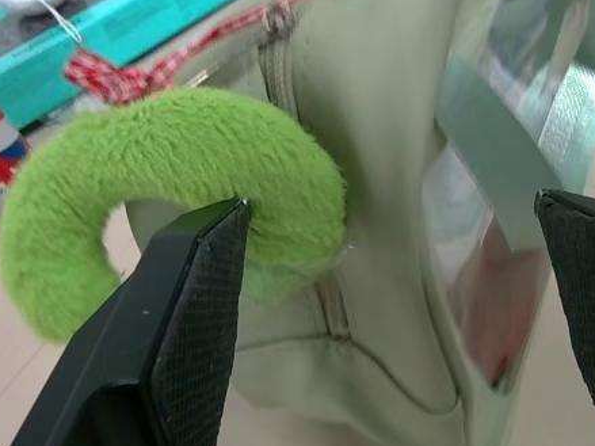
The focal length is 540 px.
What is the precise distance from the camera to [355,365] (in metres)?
0.14

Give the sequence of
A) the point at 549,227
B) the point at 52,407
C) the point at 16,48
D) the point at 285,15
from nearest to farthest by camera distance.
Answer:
the point at 52,407
the point at 549,227
the point at 285,15
the point at 16,48

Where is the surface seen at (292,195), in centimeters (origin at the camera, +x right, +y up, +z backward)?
(-0.1, 0.5, -10.5)

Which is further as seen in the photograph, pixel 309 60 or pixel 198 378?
pixel 309 60

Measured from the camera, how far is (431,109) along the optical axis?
0.350 ft

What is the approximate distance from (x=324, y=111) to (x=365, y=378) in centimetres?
7.3

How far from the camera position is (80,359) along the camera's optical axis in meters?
0.06

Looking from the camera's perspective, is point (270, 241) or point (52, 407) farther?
point (270, 241)

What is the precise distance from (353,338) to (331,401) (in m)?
0.03

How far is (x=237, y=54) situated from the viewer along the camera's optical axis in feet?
0.40

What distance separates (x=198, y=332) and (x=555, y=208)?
0.06m

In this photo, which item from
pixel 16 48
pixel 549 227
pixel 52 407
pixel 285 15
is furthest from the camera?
pixel 16 48

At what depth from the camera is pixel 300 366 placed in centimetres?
15.2

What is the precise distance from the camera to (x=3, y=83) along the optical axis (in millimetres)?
416

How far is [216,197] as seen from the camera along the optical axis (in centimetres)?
10.6

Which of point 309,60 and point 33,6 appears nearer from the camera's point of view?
point 309,60

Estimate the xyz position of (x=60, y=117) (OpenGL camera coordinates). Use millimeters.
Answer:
(-190, 86, -447)

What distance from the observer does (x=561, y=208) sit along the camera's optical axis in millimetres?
91

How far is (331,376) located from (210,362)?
7.8cm

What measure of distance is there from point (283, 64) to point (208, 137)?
0.99 inches

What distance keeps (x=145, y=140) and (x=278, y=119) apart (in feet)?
0.08

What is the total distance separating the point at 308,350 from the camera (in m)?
0.15

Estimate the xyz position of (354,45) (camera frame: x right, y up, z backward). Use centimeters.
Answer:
(1.2, 3.7, -10.9)
